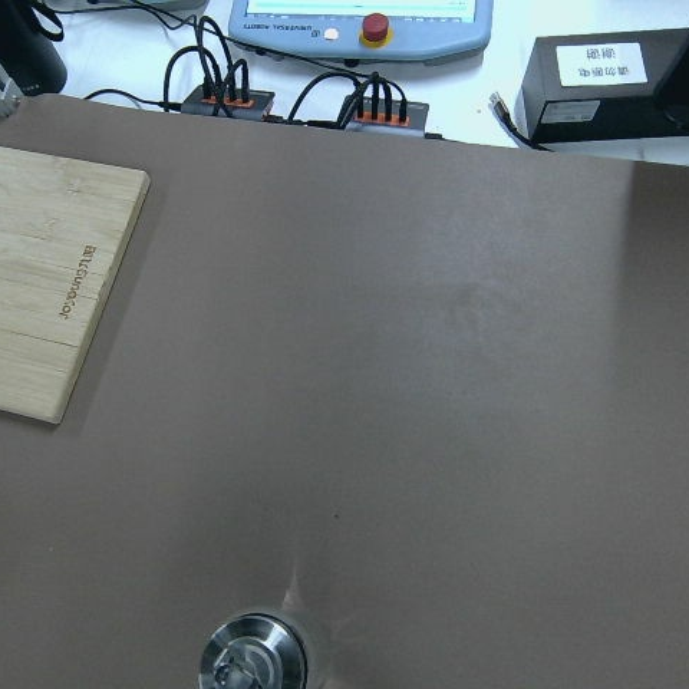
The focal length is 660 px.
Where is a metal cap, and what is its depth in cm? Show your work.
Pixel: (253, 652)
Edge pixels: (204, 650), (303, 650)
Apparent span = 303 - 204 = 99 px
True span ≈ 4.8 cm
Distance from the camera = focal length * true span / apparent span = 660 * 4.8 / 99 = 32.0 cm
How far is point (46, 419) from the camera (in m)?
0.54
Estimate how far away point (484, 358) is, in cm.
52.7
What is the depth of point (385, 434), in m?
0.52
